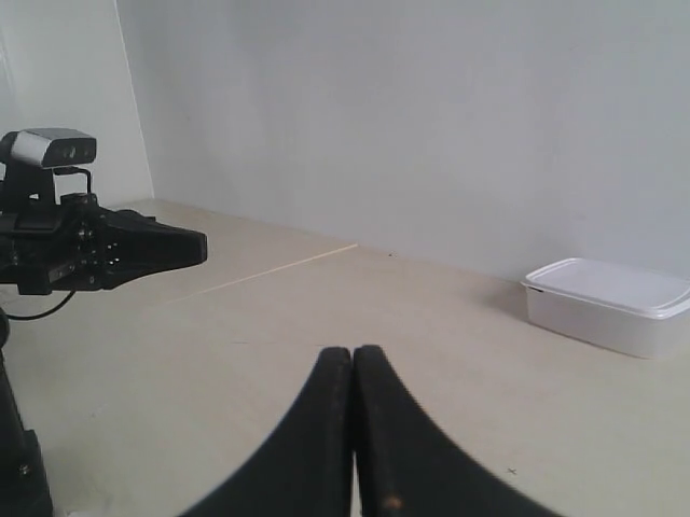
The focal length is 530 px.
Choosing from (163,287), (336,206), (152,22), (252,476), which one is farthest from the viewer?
(152,22)

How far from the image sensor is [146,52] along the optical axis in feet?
5.707

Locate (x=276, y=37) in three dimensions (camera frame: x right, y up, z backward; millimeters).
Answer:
(-145, 433, -1152)

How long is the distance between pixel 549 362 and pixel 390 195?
484 mm

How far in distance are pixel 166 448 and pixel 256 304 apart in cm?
36.2

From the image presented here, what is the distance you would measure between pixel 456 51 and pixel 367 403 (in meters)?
0.797

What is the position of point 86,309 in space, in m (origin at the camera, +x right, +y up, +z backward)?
(-0.443, -0.124, -0.923)

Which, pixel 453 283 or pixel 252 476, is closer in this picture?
pixel 252 476

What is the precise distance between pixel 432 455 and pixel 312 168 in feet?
3.714

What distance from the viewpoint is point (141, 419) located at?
57.4cm

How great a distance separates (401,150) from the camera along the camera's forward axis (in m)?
0.954

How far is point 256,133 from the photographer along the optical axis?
1.336 metres

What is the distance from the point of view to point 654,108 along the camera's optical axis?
61.7 cm

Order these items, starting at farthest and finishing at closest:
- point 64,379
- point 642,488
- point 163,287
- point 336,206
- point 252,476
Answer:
1. point 336,206
2. point 163,287
3. point 64,379
4. point 642,488
5. point 252,476

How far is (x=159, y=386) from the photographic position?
64.1 centimetres

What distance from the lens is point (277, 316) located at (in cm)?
81.0

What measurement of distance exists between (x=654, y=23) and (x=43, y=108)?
1790 mm

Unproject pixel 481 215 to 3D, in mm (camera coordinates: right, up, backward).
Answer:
(222, 35, -858)

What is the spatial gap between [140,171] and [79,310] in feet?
3.800

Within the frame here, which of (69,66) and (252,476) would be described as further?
(69,66)

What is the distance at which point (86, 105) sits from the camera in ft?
6.019

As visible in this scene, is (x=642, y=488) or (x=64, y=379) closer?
(x=642, y=488)

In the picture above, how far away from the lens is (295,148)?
1219mm
